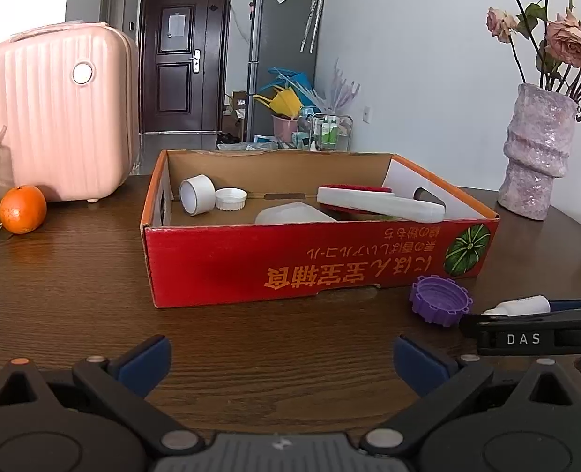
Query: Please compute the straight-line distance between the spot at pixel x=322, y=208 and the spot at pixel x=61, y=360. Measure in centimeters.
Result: 34.9 cm.
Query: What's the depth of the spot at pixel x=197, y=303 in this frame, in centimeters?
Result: 25.9 cm.
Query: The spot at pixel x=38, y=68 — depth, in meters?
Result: 0.306 m.
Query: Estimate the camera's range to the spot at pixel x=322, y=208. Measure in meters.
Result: 0.454 m.
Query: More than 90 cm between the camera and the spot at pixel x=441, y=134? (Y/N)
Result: Y.
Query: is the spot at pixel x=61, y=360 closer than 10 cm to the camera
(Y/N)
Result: N.
